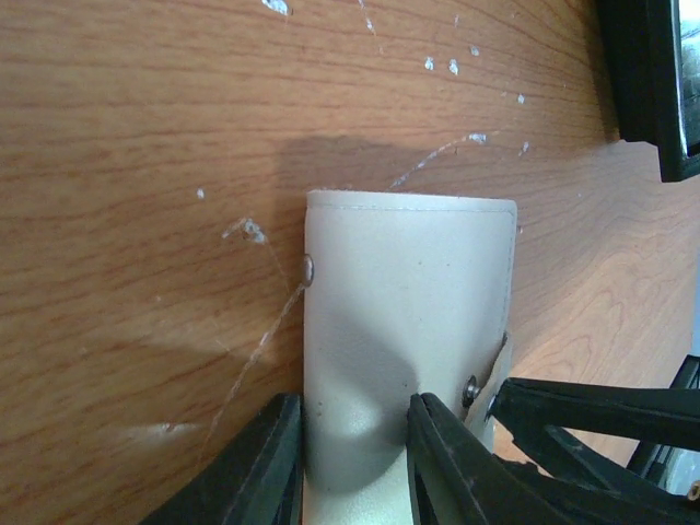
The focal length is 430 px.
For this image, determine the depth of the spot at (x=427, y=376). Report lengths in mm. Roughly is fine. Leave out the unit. 100
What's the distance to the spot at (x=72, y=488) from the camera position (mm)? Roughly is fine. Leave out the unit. 69
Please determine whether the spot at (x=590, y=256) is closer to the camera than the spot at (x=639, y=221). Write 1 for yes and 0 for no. 1
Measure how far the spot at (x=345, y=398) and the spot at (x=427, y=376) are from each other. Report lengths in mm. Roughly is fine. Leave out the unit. 22
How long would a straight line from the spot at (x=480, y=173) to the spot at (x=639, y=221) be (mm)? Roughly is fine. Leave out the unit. 211
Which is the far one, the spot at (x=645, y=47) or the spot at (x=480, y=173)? spot at (x=645, y=47)
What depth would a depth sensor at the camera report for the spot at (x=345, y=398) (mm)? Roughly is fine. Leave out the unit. 89
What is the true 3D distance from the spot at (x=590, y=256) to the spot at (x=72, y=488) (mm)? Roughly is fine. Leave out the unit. 241
